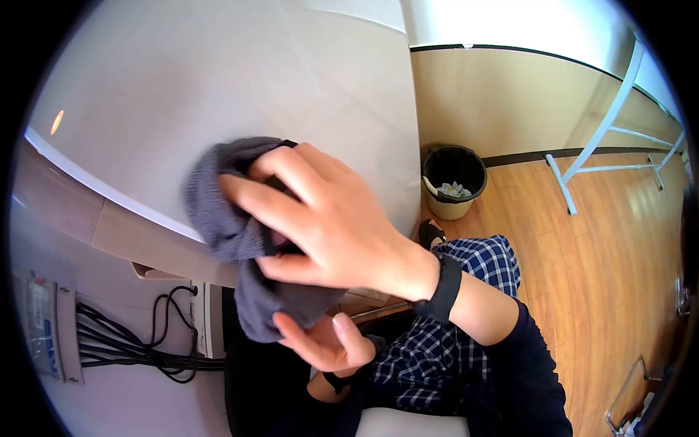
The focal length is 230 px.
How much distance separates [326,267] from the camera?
5.54 inches

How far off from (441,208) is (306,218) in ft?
3.40

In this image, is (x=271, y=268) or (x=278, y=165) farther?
(x=271, y=268)

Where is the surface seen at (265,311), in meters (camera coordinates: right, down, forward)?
(-0.059, 0.049, 0.134)

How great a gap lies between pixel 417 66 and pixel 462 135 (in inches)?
16.58

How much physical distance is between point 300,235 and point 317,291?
0.198ft

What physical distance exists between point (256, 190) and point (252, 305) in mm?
75

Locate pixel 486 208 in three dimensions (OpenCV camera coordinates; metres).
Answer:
(0.688, -0.154, 1.032)

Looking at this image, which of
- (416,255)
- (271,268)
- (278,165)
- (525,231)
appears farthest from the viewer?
(525,231)

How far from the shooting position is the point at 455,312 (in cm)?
19.9

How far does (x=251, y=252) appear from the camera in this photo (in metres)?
0.12

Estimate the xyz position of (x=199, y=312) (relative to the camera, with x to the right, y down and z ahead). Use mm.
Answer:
(-340, 163, 384)

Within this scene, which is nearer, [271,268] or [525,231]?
[271,268]

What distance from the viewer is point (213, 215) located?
0.324 feet

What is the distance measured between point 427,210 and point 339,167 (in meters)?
1.03

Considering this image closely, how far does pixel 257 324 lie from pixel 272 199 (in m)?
0.09

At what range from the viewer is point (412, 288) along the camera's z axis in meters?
0.17

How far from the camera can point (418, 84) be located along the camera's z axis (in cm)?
59.1

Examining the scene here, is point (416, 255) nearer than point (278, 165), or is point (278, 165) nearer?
point (278, 165)

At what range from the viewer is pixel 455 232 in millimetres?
1070

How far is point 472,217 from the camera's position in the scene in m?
1.05

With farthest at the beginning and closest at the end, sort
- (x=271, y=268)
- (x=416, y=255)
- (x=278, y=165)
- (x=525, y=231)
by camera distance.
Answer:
1. (x=525, y=231)
2. (x=416, y=255)
3. (x=271, y=268)
4. (x=278, y=165)

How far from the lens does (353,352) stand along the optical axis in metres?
0.18
